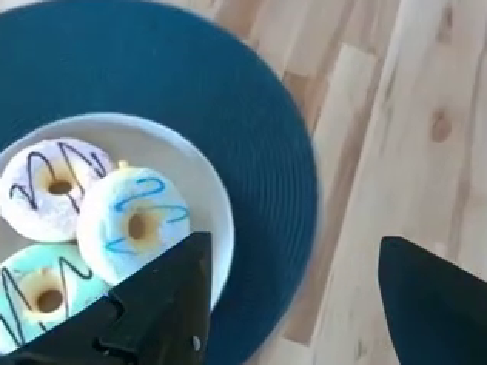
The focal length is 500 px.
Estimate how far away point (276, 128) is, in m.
0.447
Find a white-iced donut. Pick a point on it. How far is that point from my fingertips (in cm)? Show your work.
Where the fingertips would meet: at (307, 262), depth ≈ 11.0 cm
White-iced donut: at (50, 174), depth ≈ 37.4 cm
Ahead = object depth − fingertip depth = 37.4 − 11.0 = 26.4 cm
Right of the fingertips ≈ -16.8 cm
Down from the fingertips ≈ -1.9 cm
Distance = √(ahead² + right² + down²) = √(26.4² + (-16.8)² + (-1.9)²) = 31.3 cm
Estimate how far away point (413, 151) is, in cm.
45.5
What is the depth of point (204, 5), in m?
0.497
